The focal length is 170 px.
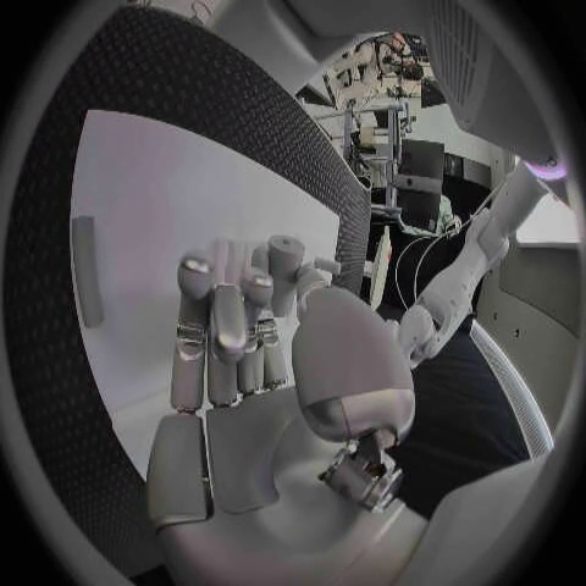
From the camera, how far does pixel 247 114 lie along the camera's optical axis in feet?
0.397

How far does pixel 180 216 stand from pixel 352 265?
483mm

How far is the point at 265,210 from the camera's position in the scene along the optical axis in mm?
168

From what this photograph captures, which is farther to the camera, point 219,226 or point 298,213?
point 298,213

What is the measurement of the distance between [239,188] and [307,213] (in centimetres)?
12.1

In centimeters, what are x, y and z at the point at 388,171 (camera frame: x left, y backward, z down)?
(-70.8, -91.4, -68.7)

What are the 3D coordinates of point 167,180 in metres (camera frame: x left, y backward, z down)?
(0.086, -0.087, -0.064)

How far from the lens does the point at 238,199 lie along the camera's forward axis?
0.457 feet

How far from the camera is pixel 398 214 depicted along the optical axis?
97.5 cm

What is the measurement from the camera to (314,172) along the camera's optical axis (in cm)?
23.2

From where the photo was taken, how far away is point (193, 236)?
11.3 centimetres

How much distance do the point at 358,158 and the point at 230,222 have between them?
52.80 inches

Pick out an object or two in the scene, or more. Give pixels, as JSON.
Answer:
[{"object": "grey cylinder", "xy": [283, 272]}]

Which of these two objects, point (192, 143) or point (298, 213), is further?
point (298, 213)

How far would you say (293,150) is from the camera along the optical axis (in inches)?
7.27

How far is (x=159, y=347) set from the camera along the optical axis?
103 mm

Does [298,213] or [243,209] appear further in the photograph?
[298,213]

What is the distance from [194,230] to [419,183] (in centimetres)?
136.3
